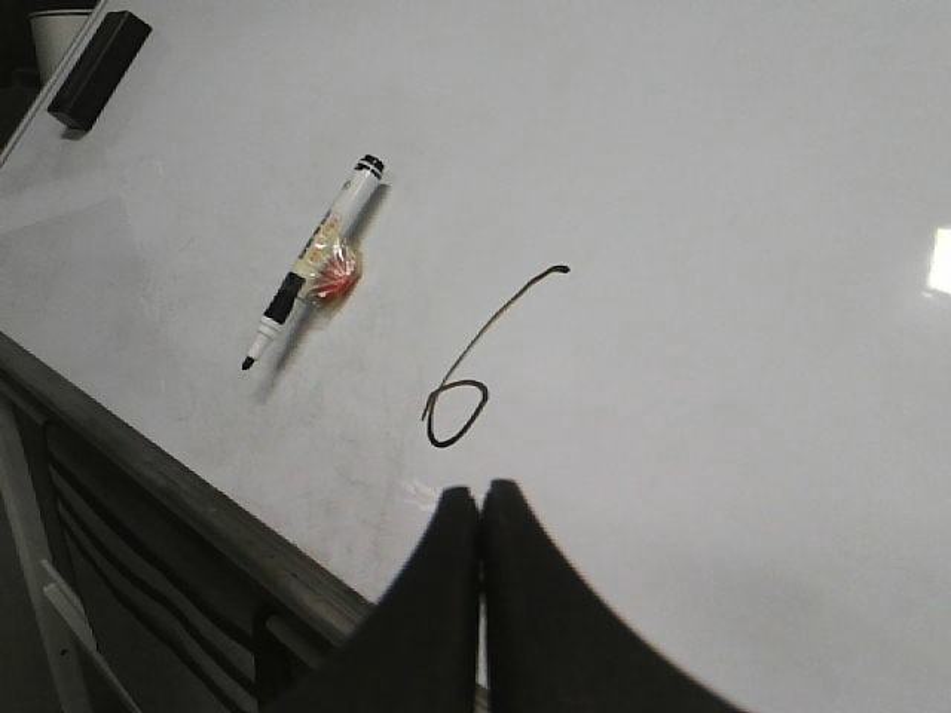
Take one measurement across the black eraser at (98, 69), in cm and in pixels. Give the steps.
True size ≈ 4.8 cm
Edges: (79, 58), (118, 82)
Size in pixels = √((118 - 79)² + (82 - 58)²) = 46 px
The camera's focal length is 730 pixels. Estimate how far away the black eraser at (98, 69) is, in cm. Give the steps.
Depth = focal length × true size / size in pixels = 730 × 4.8 / 46 = 76.2 cm
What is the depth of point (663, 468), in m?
0.270
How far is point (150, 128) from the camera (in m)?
0.642
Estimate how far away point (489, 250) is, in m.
0.363
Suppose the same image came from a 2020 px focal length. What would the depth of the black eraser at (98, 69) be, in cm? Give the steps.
Depth = focal length × true size / size in pixels = 2020 × 4.8 / 46 = 210.8 cm
